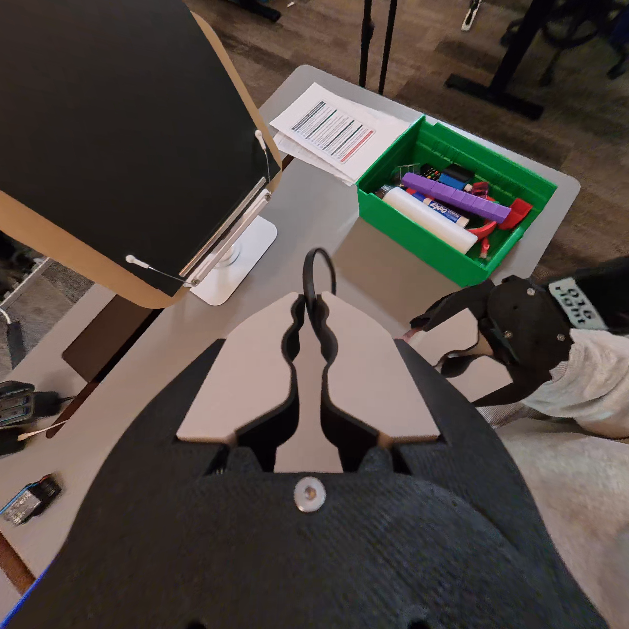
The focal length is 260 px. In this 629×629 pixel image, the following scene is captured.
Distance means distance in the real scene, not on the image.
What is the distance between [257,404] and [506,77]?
2159 millimetres

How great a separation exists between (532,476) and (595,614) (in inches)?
18.88

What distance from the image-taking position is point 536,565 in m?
0.044

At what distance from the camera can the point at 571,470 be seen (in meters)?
0.348

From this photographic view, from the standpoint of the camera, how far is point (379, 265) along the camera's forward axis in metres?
0.552

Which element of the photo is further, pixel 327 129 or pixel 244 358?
pixel 327 129

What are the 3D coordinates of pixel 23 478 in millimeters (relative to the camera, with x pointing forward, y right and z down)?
(492, -543, 306)

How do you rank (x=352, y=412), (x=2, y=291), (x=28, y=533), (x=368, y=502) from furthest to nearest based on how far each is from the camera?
(x=2, y=291) → (x=28, y=533) → (x=352, y=412) → (x=368, y=502)

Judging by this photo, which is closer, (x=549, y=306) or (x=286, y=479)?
(x=286, y=479)

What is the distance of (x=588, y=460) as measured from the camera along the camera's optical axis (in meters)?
0.339

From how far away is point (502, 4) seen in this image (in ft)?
5.634

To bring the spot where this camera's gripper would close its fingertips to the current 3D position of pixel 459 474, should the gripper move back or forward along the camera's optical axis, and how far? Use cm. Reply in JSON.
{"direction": "back", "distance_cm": 8.8}

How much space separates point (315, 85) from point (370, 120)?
0.610 feet

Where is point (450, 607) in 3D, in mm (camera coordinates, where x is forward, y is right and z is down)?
(38, 20, 42)

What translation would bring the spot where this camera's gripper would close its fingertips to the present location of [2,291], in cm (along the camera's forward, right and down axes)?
(129.7, -170.3, -11.9)

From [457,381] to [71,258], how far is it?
0.433m

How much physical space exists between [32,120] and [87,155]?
0.045 meters

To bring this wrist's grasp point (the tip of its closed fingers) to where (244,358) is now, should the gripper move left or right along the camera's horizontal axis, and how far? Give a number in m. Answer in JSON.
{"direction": "left", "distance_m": 0.022}

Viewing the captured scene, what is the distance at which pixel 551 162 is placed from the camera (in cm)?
139.5

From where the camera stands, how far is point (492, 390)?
0.194 m

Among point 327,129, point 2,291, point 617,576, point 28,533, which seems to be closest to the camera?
point 617,576

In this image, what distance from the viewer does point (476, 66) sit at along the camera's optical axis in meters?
1.603

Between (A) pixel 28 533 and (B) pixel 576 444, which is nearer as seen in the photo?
(B) pixel 576 444

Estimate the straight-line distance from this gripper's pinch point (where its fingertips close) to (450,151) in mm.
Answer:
572

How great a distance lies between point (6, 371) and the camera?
4.327 ft

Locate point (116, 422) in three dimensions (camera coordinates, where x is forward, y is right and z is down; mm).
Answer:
(507, -380, 207)

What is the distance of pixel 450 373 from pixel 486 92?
6.714 ft
